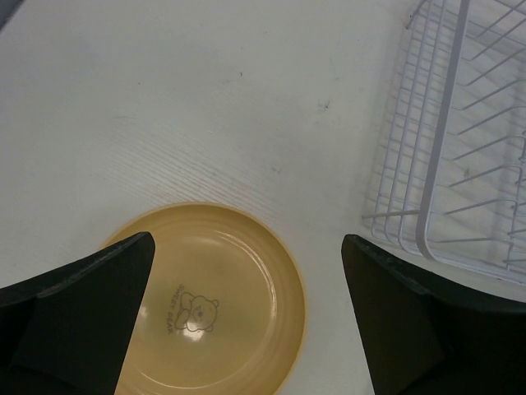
**Within the frame, could more equal-width items be lined up side by side to the right of the dish rack seen at x=448, y=197 than to its left?**
no

**Would a gripper entering from the left border of the photo reach the dish rack seen at x=448, y=197 sooner than one entering from the right border?**
no

